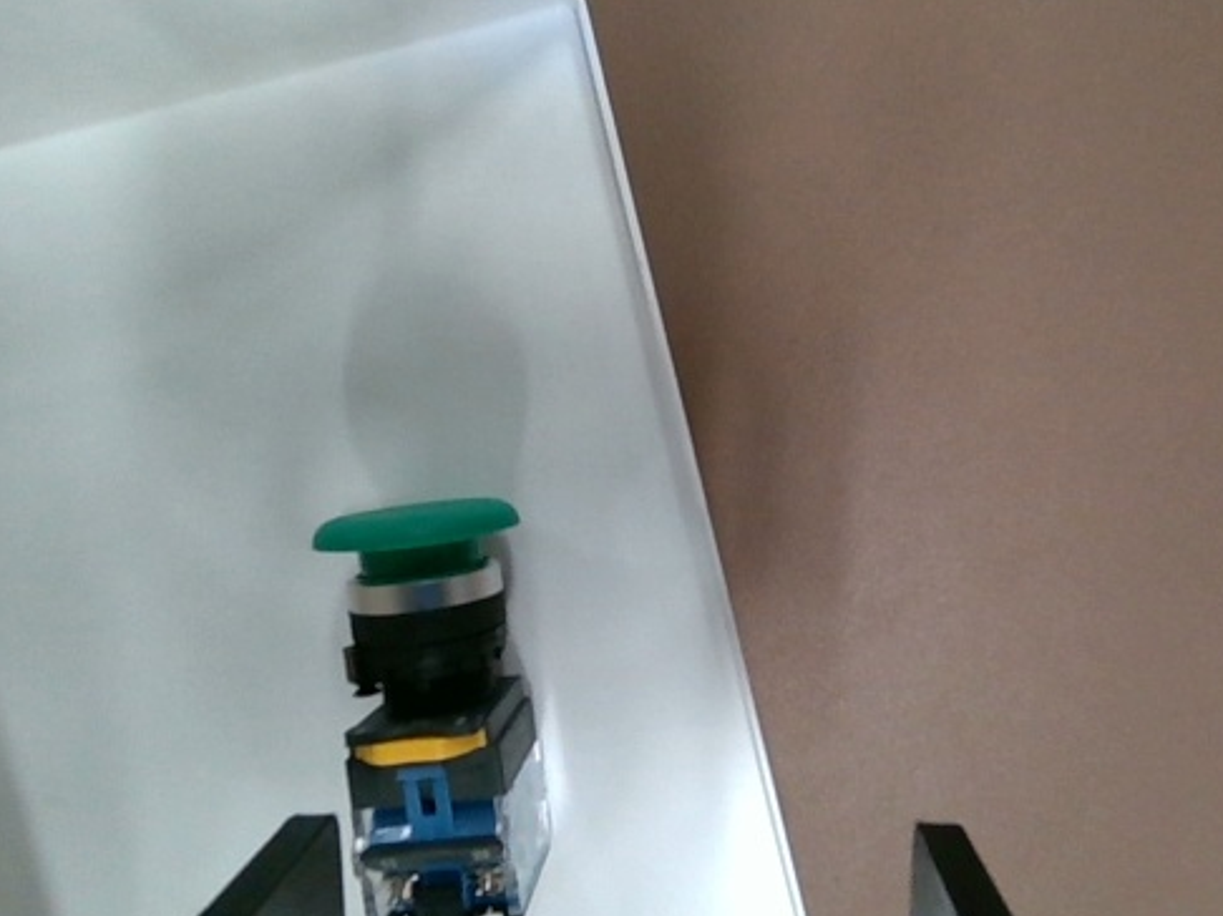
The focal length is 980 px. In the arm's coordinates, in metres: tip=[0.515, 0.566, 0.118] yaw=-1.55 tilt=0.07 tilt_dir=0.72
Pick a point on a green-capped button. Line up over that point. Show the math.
Green-capped button: pixel (431, 715)
Where the gripper would land: (657, 754)
Offset right in the image ≈ -0.040 m
Offset up in the image ≈ 0.018 m
Image right, in the arm's axes = (cos(yaw), sin(yaw)) = (cos(-1.55), sin(-1.55)) = (0.021, -1.000)
Image up, in the arm's axes = (-sin(yaw), cos(yaw)) = (1.000, 0.021)
Move = offset right * image right + offset up * image up = -0.040 * (0.021, -1.000) + 0.018 * (1.000, 0.021) = (0.017, 0.040) m
Target = tip + move = (0.515, 0.566) + (0.017, 0.040) = (0.532, 0.606) m
Distance to move = sqrt(0.017^2 + 0.040^2) = 0.043 m
Lined up to begin with (within 0.02 m)? 0.043 >= 0.02, so no
